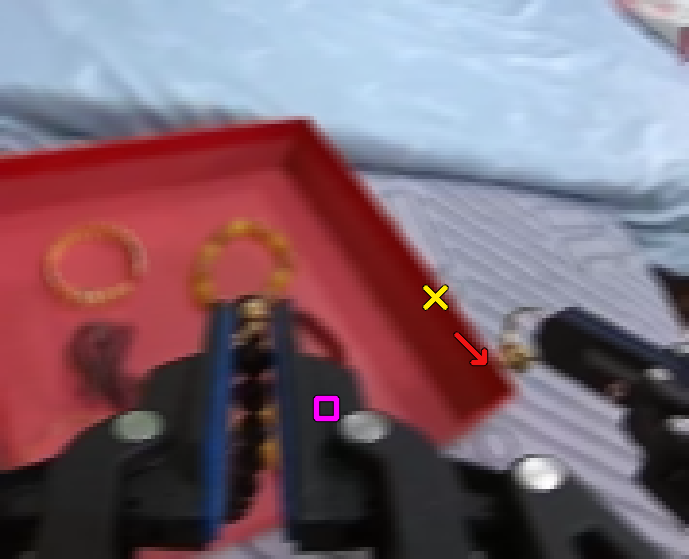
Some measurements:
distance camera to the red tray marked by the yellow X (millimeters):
329
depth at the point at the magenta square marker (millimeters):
93
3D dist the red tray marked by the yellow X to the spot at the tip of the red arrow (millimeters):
49
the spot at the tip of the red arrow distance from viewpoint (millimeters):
306
